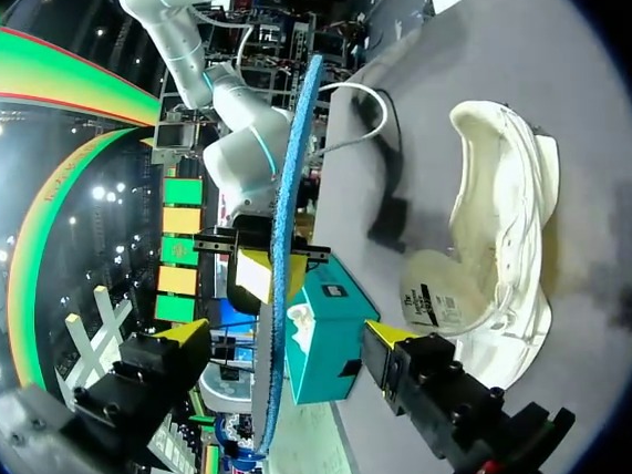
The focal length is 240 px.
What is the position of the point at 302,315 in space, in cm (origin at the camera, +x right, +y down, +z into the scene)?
(-3.7, 23.2, 67.2)

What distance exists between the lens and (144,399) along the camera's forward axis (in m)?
0.044

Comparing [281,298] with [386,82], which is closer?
[281,298]

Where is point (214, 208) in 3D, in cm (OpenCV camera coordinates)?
(-290.0, -82.0, 623.7)

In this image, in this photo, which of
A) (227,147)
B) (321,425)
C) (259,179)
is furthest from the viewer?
(321,425)

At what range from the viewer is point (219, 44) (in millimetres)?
1690

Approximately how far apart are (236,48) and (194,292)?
681.4 centimetres

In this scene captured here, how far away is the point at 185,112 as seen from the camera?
178.4 centimetres

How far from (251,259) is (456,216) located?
0.556 ft

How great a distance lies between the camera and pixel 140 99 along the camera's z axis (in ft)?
12.162

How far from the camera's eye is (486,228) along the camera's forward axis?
0.192 meters

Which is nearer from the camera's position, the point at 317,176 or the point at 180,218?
the point at 317,176

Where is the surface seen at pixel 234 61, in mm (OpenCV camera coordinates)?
(-778, -1780, 1767)

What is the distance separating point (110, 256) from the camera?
435.3 centimetres

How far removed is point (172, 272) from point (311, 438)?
6094mm

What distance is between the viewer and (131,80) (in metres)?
3.376

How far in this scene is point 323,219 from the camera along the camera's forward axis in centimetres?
90.5

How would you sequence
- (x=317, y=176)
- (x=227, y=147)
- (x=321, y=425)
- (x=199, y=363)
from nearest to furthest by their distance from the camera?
(x=199, y=363), (x=227, y=147), (x=321, y=425), (x=317, y=176)

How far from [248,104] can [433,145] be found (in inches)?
13.44

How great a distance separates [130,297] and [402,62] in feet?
25.517

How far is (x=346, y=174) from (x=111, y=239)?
6494 millimetres

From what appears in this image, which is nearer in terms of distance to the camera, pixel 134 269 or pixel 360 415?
pixel 360 415

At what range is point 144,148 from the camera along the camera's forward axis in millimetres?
4926
